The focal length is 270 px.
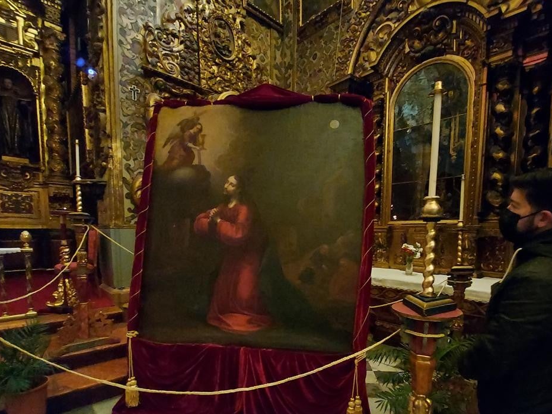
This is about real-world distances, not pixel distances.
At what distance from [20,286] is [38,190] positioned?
2471 mm

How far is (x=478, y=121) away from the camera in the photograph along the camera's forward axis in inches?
132

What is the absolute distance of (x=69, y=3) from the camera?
702 cm

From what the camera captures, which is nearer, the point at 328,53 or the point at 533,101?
the point at 533,101

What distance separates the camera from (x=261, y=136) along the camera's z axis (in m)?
2.09

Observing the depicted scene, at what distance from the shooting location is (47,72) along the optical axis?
705 cm

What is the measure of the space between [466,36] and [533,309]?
4126mm

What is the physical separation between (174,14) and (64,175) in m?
4.66

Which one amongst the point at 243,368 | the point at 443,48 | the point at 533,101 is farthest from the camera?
the point at 443,48

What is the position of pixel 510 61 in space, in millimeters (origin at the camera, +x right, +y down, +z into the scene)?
(3066, -1895, 3101)

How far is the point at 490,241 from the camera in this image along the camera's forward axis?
10.8ft

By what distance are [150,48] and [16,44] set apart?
4339 millimetres

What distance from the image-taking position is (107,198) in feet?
15.0

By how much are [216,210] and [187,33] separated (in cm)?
463

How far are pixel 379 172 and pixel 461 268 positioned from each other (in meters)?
2.84

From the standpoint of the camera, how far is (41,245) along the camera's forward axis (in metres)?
6.80

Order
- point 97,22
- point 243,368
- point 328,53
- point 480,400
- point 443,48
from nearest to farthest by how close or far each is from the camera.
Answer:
point 480,400 < point 243,368 < point 443,48 < point 97,22 < point 328,53

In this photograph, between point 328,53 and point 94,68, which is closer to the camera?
point 94,68

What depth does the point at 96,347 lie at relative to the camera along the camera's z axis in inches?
128

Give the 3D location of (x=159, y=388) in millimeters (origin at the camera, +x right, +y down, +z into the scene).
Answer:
(-881, 1409, 2213)

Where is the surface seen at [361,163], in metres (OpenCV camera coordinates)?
(0.61, -0.30, 1.80)

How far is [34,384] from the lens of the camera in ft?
7.83

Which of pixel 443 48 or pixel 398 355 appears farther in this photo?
pixel 443 48
